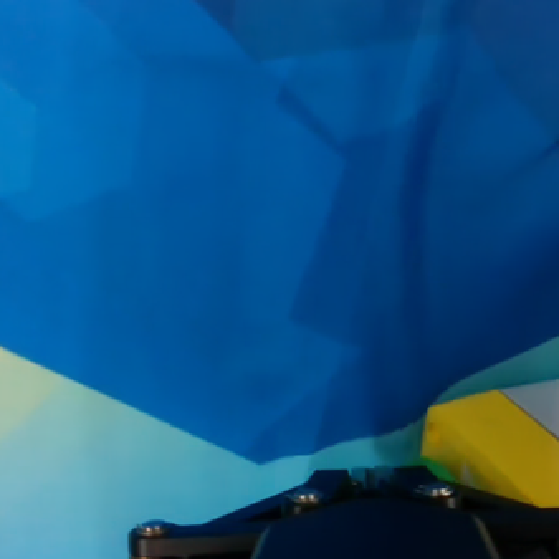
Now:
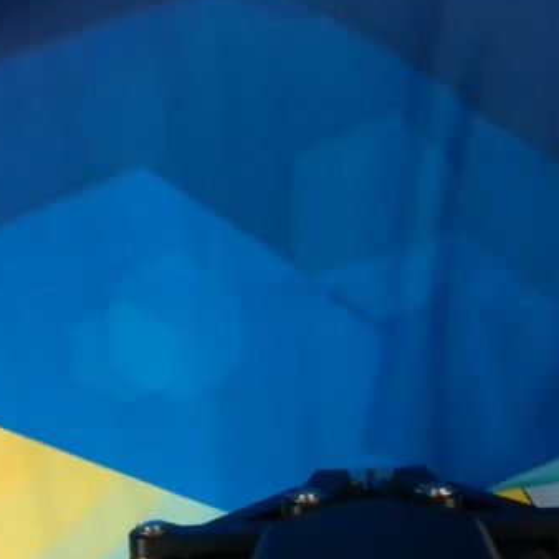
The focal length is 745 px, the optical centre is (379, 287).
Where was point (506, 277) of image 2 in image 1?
[517, 114]
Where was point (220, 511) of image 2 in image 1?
[86, 387]
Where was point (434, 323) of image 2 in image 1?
[416, 162]
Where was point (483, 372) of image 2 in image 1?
[464, 240]
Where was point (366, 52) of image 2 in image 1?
out of view
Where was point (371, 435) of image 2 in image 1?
[309, 305]
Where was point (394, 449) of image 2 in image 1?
[336, 326]
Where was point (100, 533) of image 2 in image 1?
out of view
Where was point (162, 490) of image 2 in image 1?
[2, 348]
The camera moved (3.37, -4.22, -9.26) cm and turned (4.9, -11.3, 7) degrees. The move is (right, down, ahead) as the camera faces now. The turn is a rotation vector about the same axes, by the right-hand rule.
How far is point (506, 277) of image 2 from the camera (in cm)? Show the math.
Match in image 1: (517, 114)
Lens distortion: small
Without the rotation = (517, 114) rotated by (-4.9, 11.3, -7) degrees = (653, 147)
Parallax in x = 653 - 506 = 147 px
Pixels from centre = 653 - 379 = 274 px
Depth = (focal length * move right - pixels from centre * move ahead) / parallax = (745 * 3.37 - 274 * (-9.26)) / 147 = (2510.65 - (-2537.24)) / 147 = 5047.89 / 147 = 34.3 cm
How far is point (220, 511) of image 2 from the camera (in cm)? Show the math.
Match in image 1: (86, 387)
Lens distortion: small
Without the rotation = (86, 387) rotated by (-4.9, 11.3, -7) degrees = (259, 471)
Parallax in y = 471 - 511 = -40 px
Pixels from centre = 471 - 287 = 184 px
Depth = (focal length * move down - pixels from centre * move ahead) / parallax = (745 * (-4.22) - 184 * (-9.26)) / (-40) = (-3143.9 - (-1703.84)) / (-40) = -1440.06 / (-40) = 36.0 cm
